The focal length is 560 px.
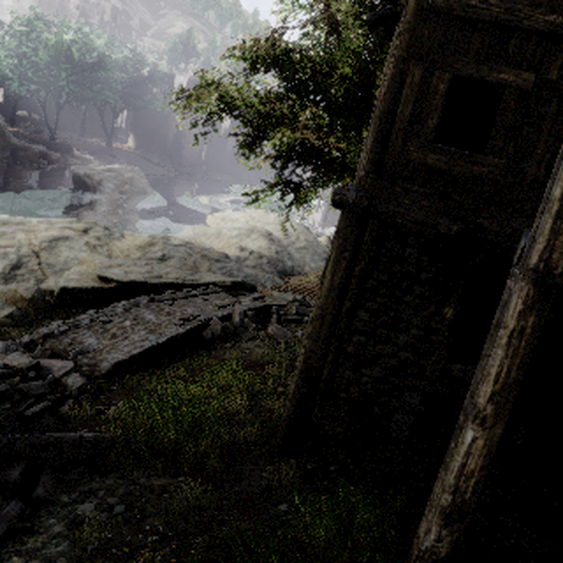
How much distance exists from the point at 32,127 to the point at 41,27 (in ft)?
51.8

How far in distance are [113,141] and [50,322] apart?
63717mm

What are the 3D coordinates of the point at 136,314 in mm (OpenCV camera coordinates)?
(-3472, 783, 14831)

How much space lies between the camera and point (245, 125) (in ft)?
62.2

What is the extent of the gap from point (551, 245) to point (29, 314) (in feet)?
45.7

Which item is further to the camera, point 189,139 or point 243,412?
point 189,139

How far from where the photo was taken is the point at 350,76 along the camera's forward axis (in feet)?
58.0

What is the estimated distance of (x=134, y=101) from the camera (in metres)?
66.0

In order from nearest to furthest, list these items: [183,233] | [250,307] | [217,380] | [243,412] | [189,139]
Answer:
[243,412] → [217,380] → [250,307] → [183,233] → [189,139]

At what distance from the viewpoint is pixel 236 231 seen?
28111 mm

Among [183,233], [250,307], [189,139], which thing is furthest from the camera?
[189,139]

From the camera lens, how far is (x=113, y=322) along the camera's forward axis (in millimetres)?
14110

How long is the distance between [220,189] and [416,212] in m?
65.9

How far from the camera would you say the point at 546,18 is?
6.36m

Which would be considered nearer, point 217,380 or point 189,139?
point 217,380

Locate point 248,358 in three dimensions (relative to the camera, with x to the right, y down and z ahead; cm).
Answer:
(-71, 182, 1389)

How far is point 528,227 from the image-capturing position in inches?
258

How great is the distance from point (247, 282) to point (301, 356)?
12769 mm

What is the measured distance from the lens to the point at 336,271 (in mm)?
8080

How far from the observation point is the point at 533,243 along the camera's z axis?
468 cm

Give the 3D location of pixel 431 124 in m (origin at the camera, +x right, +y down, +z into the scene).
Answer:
(2.01, -2.11, 7.25)

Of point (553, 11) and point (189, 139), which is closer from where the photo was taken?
point (553, 11)

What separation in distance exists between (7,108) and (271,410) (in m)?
70.0
